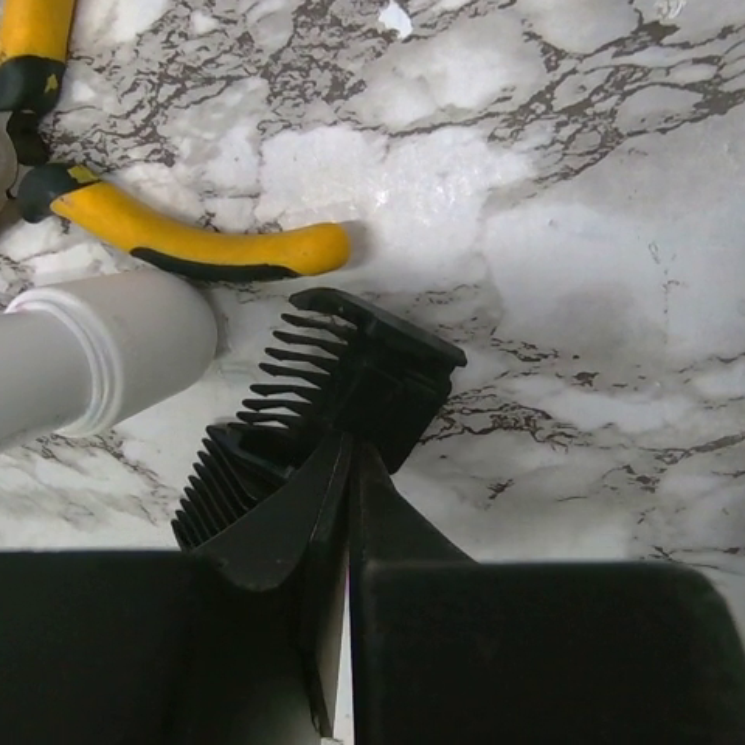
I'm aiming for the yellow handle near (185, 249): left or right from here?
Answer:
Left, judging by the image.
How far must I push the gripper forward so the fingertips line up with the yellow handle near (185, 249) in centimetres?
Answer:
3.9 centimeters along the approach axis.
